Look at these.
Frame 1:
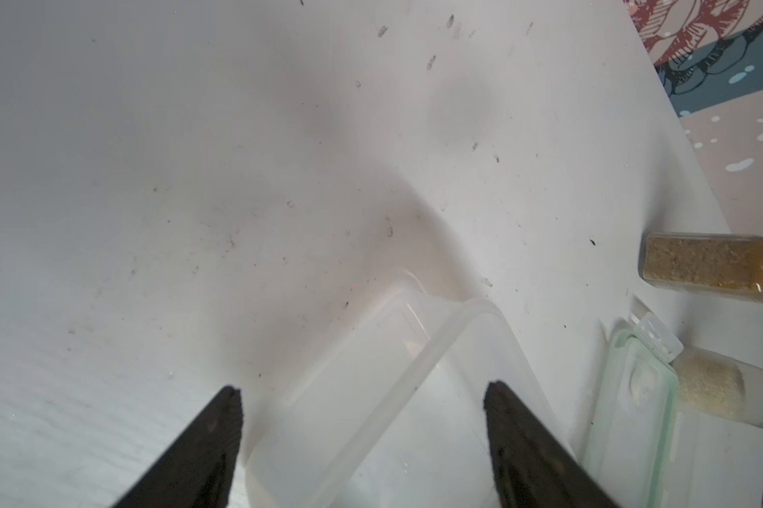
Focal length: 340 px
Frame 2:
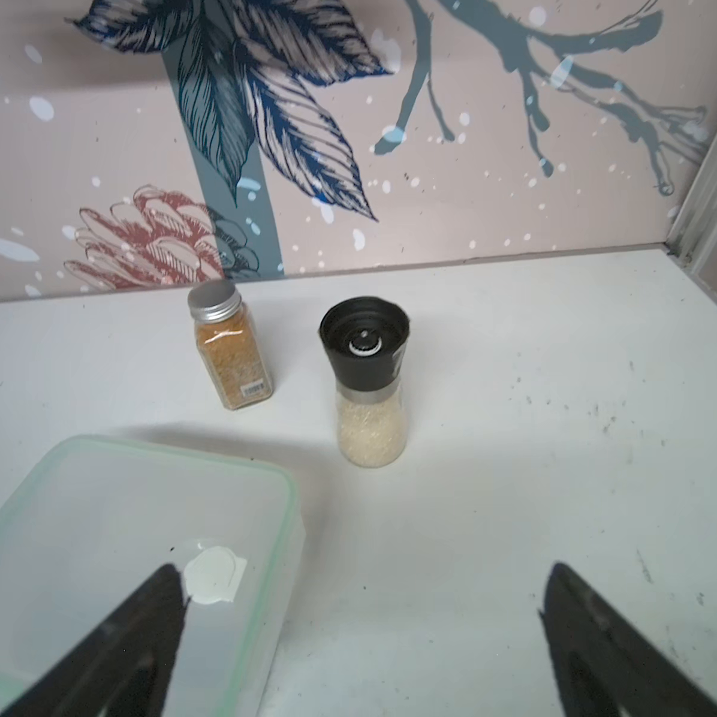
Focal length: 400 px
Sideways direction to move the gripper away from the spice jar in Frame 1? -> Left
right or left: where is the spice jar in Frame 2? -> Left
